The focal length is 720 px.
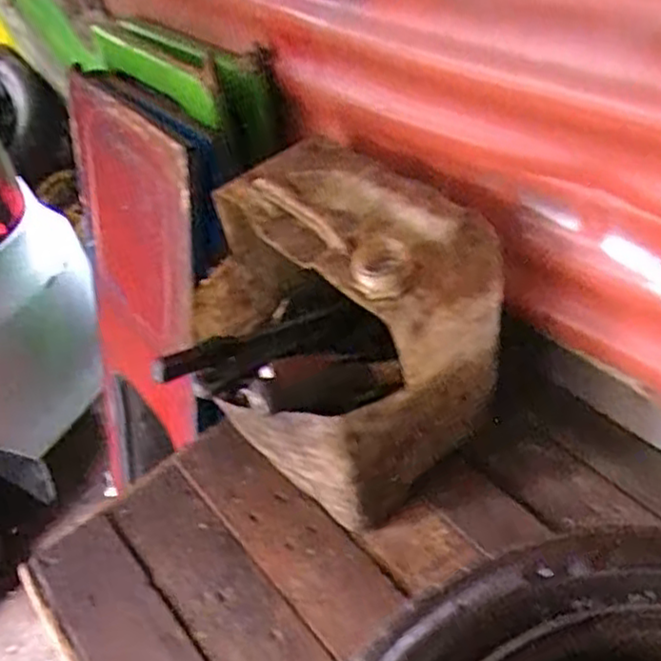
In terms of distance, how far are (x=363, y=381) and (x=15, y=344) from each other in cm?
88.9

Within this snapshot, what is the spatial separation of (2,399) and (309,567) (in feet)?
2.984

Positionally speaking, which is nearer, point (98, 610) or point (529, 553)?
point (529, 553)

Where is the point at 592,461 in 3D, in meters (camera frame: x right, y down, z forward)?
(0.301, 0.150, 0.818)

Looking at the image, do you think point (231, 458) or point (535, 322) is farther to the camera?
point (231, 458)

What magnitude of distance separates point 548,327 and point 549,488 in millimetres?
201

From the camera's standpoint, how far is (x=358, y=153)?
2.546ft

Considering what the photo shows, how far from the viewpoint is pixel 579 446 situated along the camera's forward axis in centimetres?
82.0

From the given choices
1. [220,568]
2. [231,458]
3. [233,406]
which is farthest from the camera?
[231,458]

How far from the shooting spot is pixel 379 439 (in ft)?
2.300

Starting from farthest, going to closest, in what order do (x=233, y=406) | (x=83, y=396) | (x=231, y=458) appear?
(x=83, y=396)
(x=231, y=458)
(x=233, y=406)

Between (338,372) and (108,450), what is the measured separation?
0.969 m

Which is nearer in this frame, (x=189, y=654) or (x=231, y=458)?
(x=189, y=654)

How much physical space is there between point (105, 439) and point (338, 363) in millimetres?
947

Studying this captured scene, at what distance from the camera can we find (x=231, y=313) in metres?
0.889

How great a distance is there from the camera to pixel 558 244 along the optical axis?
708mm

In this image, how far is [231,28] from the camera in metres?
1.013

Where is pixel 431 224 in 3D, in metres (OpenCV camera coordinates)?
(0.101, -0.106, 0.712)

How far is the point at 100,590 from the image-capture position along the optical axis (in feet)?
2.594

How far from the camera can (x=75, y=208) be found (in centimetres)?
221.2

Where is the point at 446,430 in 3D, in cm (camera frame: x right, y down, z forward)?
(12.1, 10.4, 74.8)

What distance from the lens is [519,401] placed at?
822 mm

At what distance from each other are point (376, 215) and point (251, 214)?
137 mm
